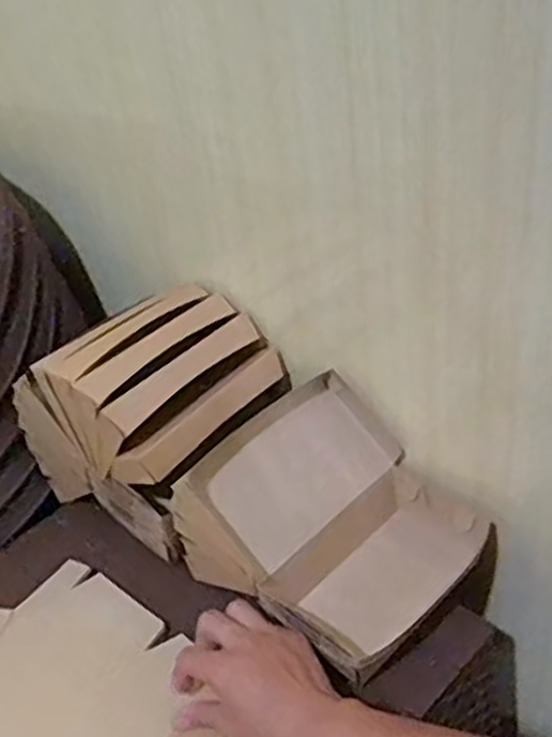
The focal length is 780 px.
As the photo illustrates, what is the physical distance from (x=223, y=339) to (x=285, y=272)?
0.10m

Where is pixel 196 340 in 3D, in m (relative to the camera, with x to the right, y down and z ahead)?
(-0.075, -0.025, 0.754)

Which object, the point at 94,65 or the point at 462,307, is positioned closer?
the point at 462,307

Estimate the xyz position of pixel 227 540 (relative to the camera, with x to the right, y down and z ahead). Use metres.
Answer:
(-0.039, 0.141, 0.631)

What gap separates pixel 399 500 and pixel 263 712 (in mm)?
271

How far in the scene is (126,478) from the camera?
71.3cm

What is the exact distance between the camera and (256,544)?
663 mm

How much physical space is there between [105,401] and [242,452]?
126mm

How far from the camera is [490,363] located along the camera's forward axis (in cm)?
60.2

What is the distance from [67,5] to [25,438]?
0.42 metres

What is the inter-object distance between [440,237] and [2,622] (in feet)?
1.66

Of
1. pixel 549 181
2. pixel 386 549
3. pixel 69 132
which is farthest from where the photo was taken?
pixel 69 132

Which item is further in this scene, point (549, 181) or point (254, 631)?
point (254, 631)

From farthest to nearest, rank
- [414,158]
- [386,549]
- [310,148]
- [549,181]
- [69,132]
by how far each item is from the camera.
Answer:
[69,132]
[386,549]
[310,148]
[414,158]
[549,181]

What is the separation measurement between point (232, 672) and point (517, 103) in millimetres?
427

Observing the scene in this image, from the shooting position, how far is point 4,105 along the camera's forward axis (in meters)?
0.94

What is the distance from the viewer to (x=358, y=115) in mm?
573

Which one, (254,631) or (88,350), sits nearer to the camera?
(254,631)

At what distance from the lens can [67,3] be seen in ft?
2.50

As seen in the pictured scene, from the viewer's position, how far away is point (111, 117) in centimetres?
79.7

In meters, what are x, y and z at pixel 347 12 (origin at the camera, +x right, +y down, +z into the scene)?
(0.049, -0.236, 0.538)

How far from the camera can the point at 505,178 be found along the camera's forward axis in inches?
20.21

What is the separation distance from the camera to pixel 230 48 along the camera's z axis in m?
0.63
